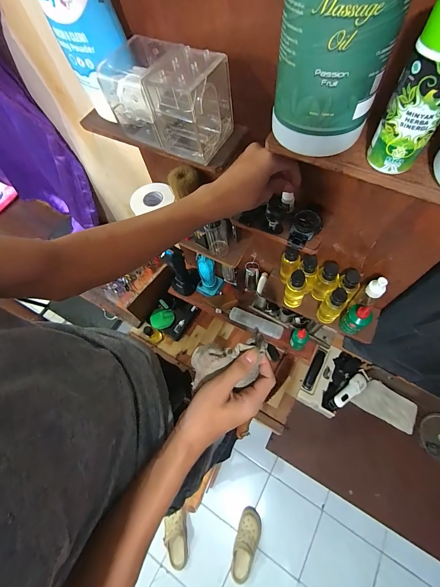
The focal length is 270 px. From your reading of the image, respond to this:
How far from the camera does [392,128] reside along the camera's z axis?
197mm

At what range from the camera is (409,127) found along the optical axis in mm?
188

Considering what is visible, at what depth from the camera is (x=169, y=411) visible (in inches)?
15.51

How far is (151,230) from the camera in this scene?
0.32 metres

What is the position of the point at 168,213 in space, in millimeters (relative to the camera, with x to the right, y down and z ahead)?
(-61, -99, 325)

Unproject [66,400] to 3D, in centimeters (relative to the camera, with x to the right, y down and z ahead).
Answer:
(-14.1, 9.7, 27.1)

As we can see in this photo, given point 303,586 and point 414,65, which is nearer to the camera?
point 414,65

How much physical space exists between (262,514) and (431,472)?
1214 millimetres

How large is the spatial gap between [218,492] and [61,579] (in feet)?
4.94

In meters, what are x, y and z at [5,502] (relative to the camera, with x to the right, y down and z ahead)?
(-0.133, 0.129, 0.190)

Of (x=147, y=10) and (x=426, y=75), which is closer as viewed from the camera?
(x=426, y=75)

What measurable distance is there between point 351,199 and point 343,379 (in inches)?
29.30

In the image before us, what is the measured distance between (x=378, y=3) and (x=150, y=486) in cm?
44.1

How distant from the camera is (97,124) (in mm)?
386

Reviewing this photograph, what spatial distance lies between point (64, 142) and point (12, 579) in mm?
759

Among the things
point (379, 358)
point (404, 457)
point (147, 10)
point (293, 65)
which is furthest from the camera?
point (404, 457)

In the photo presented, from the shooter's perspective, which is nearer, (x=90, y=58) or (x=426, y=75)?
(x=426, y=75)

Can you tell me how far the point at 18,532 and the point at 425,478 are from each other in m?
1.04

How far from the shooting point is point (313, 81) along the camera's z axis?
18.4 centimetres

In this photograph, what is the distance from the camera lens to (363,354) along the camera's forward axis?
744 mm

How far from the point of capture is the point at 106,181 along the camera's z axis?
2.374ft

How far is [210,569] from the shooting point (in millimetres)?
1419

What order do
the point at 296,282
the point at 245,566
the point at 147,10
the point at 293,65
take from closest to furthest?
the point at 293,65 → the point at 147,10 → the point at 296,282 → the point at 245,566
